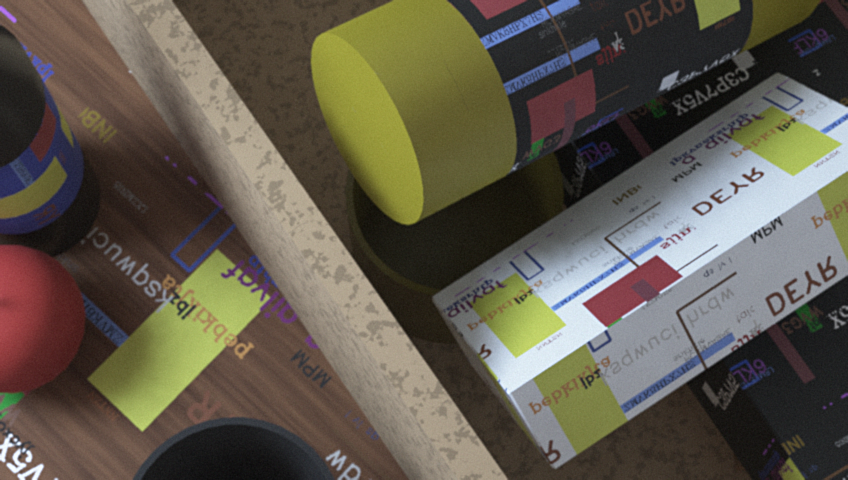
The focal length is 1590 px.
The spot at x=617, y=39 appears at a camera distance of 22.5 inches.
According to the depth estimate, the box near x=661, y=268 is 22.5 inches from the camera.
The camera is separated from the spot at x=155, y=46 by 23.6 inches.
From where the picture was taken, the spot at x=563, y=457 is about 22.5 inches away.
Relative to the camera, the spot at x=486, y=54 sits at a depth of 21.8 inches.
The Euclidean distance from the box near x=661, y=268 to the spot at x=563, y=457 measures 3.0 inches.
